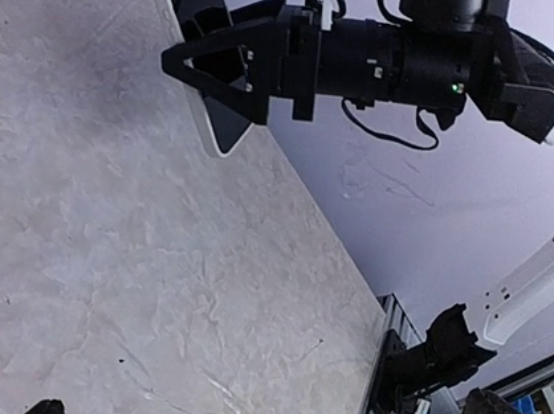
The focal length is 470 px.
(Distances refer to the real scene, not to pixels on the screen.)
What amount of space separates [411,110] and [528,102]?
45.6cm

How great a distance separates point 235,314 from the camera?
416 mm

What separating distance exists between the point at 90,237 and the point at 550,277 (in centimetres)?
47.4

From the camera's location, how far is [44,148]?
32.1 centimetres

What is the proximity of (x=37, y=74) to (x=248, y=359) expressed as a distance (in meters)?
0.308

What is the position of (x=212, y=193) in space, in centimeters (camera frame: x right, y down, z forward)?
(-6.8, -1.4, 49.4)

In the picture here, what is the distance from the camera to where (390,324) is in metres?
0.734

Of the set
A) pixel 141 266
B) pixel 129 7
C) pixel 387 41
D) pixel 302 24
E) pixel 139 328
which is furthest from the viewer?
pixel 129 7

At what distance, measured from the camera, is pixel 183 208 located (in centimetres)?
43.6

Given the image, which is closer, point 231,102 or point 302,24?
point 302,24

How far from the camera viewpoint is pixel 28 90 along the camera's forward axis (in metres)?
0.333

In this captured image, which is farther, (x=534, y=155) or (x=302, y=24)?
(x=534, y=155)

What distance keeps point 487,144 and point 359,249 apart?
0.931 ft

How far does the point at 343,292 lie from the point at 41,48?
0.491 metres

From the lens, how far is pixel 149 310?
33.1cm

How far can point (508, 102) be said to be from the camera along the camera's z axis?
0.941 ft

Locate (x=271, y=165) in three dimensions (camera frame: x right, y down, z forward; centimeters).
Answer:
(-0.8, -5.8, 66.5)

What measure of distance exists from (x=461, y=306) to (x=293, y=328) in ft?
0.773

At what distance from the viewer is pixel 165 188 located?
0.426 metres

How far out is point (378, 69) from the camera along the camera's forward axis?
291mm

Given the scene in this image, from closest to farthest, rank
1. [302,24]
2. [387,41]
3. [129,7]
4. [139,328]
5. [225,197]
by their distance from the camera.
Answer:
1. [302,24]
2. [387,41]
3. [139,328]
4. [225,197]
5. [129,7]

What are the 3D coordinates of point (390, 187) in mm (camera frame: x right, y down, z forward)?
(190, -33, 772)

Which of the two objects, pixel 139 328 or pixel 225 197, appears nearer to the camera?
pixel 139 328
